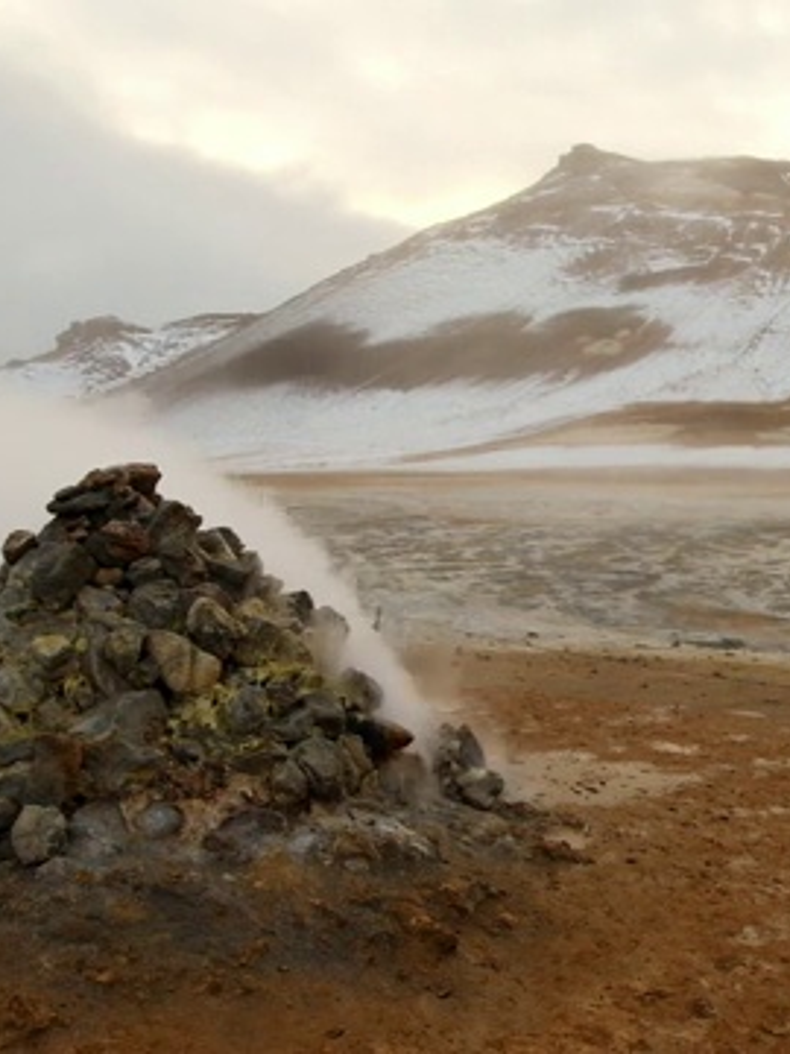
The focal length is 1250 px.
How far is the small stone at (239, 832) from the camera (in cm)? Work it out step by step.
Endpoints: (212, 857), (279, 813)
True size ≈ 34.5 cm
Size in the image = √((279 − 212)² + (857 − 813)²) = 80 px
Depth = focal length × true size ÷ size in the image = 1250 × 34.5 ÷ 80 = 539.1 cm
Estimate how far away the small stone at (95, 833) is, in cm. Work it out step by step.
Endpoints: (71, 830), (127, 830)
True size ≈ 23.6 cm
Size in the image = 127 − 71 = 56 px
Depth = focal length × true size ÷ size in the image = 1250 × 23.6 ÷ 56 = 526.8 cm
